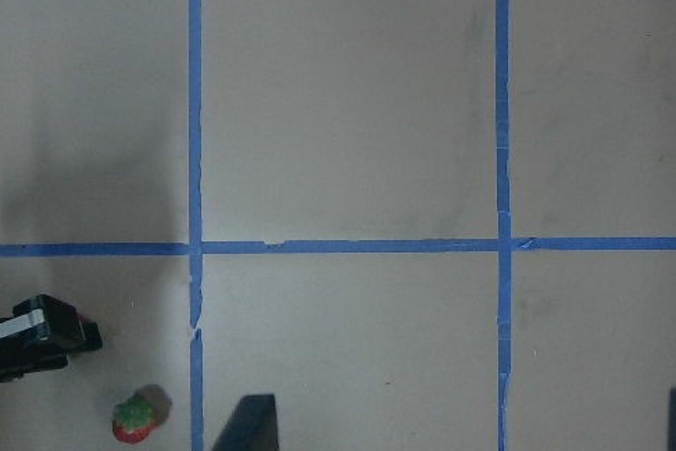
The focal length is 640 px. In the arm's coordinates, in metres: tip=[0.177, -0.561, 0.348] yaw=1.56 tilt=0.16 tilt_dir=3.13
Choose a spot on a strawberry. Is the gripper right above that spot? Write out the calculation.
Strawberry: at (132, 417)
Going straight down, the gripper lands at: (441, 273)
Gap right in the image ≈ -0.234 m
Gap up in the image ≈ -0.102 m
Image right, in the arm's axes = (cos(yaw), sin(yaw)) = (cos(1.56), sin(1.56)) = (0.011, 1.000)
Image up, in the arm's axes = (-sin(yaw), cos(yaw)) = (-1.000, 0.011)
Move = gap right × image right + gap up × image up = -0.234 × (0.011, 1.000) + (-0.102) × (-1.000, 0.011) = (0.099, -0.235) m
Target = tip + move = (0.177, -0.561) + (0.099, -0.235) = (0.276, -0.796) m
Length of the move = √(0.099² + (-0.235)²) = 0.255 m
Lined up (within 0.02 m)? 0.255 ≥ 0.02, so no
